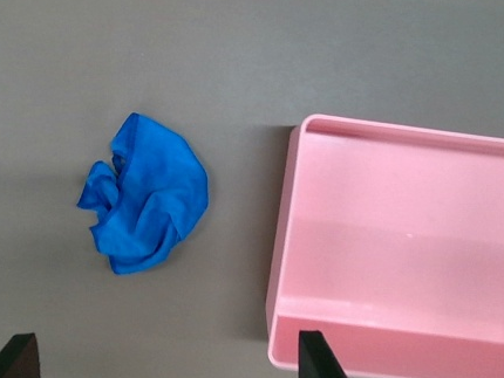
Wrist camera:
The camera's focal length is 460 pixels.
Operator: Fingertips to the cloth seen at (150, 203), what's the distance?
Robot: 33.4 cm.
Operator: Tell me the distance from the viewpoint to the box seen at (423, 244).
Robot: 51.4 cm.
Operator: Measure the sideways offset of the box seen at (423, 244) from the jaws.
Robot: Right by 27.1 cm.
